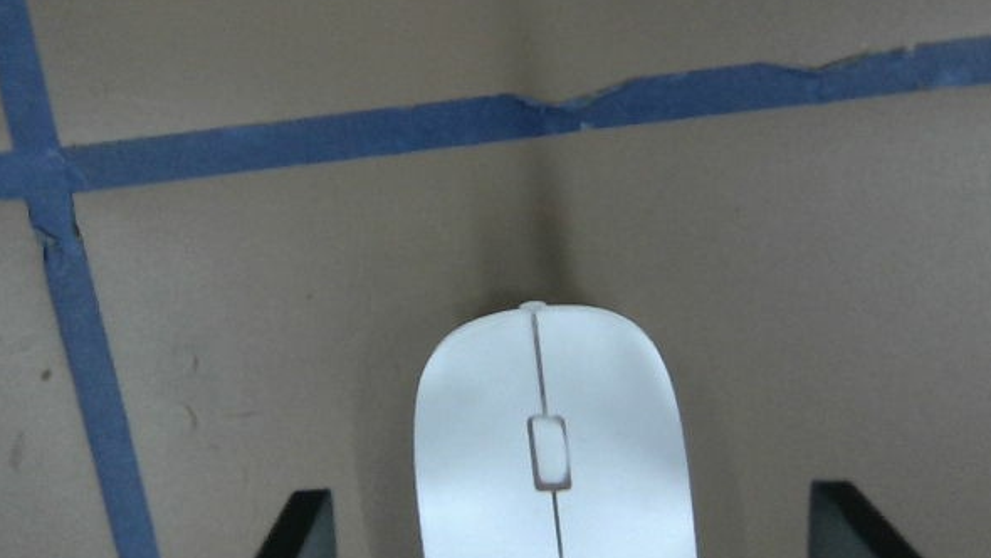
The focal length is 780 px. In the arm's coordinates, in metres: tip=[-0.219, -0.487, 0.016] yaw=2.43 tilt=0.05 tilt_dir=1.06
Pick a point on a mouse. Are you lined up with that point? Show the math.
Mouse: at (556, 473)
Spot straight below the gripper: (566, 500)
Gap right in the image ~ -0.002 m
Gap up in the image ~ 0.006 m
Image right, in the arm's axes = (cos(yaw), sin(yaw)) = (cos(2.43), sin(2.43)) = (-0.757, 0.653)
Image up, in the arm's axes = (-sin(yaw), cos(yaw)) = (-0.653, -0.757)
Move = gap right * image right + gap up * image up = -0.002 * (-0.757, 0.653) + 0.006 * (-0.653, -0.757) = (-0.002, -0.006) m
Goal = tip + move = (-0.219, -0.487) + (-0.002, -0.006) = (-0.221, -0.493) m
Length of the move = sqrt((-0.002)**2 + (-0.006)**2) = 0.006 m
Lined up (within 0.02 m)? 0.006 < 0.02, so yes
